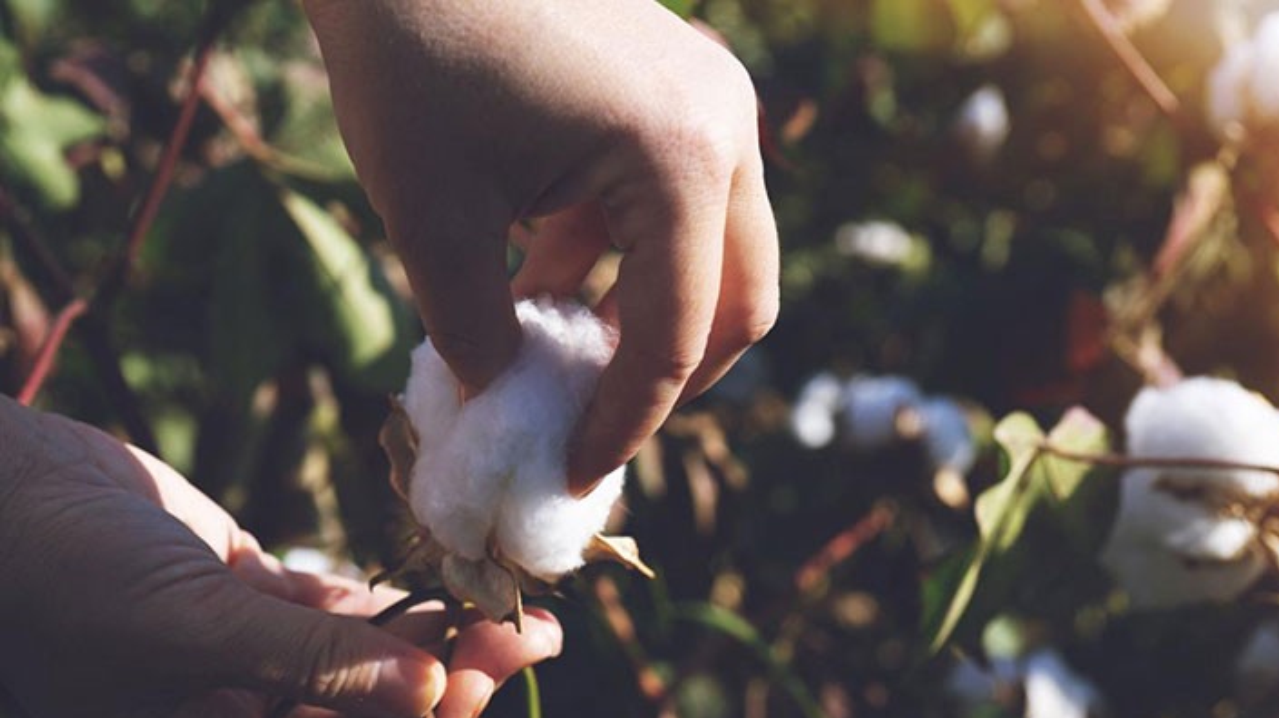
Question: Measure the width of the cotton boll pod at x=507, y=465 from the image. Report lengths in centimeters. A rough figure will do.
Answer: 5 centimeters.

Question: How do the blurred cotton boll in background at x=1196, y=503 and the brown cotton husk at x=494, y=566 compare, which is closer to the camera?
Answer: The brown cotton husk.

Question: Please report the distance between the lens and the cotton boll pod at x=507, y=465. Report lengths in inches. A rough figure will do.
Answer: 15 inches.

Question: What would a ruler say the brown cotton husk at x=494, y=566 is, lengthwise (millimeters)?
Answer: 59 millimeters.

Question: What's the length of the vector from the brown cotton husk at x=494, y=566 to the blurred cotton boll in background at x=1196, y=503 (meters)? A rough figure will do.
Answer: 0.22 meters.

